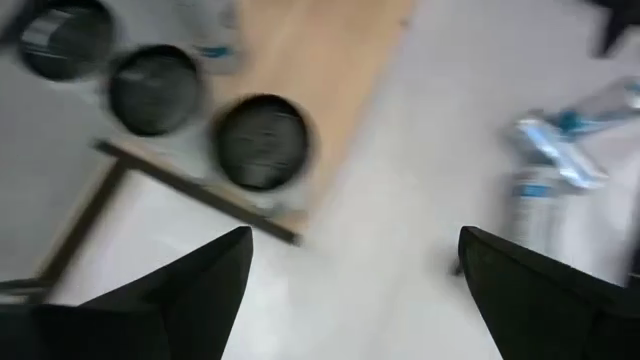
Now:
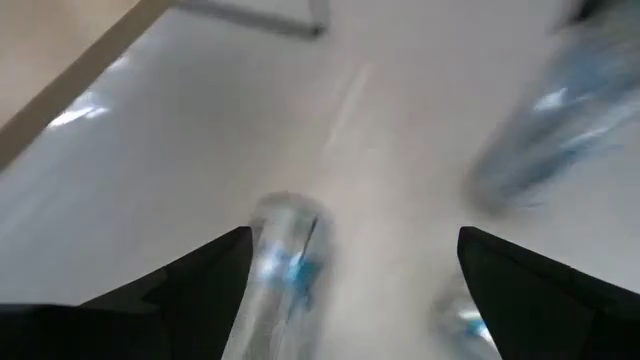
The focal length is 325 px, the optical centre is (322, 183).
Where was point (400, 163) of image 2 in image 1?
[453, 111]
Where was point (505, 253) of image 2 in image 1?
on the gripper
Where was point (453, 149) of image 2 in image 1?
[480, 105]
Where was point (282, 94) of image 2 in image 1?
[388, 59]
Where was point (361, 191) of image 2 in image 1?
[433, 125]
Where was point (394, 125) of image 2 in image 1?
[451, 88]
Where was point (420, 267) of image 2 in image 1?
[459, 164]
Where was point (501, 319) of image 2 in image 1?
on the gripper
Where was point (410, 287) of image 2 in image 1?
[454, 172]
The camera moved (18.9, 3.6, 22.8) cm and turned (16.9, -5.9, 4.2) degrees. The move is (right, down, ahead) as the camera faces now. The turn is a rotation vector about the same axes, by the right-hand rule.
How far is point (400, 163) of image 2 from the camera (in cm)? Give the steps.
In image 1: (453, 111)
Lens distortion: small
Corrected for the turn = (453, 111) rotated by (-16.9, 5.9, -4.2) degrees = (488, 196)
Parallax in x = 488 - 400 = 88 px
Pixels from centre = 488 - 322 = 166 px
Depth = (focal length * move right - pixels from centre * move ahead) / parallax = (325 * 18.9 - 166 * 22.8) / 88 = (6142.5 - 3784.8) / 88 = 2357.7 / 88 = 26.8 cm
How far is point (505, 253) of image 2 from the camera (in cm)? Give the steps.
In image 1: it moves with the camera, so can't triangulate
Depth ≈ 8.3 cm
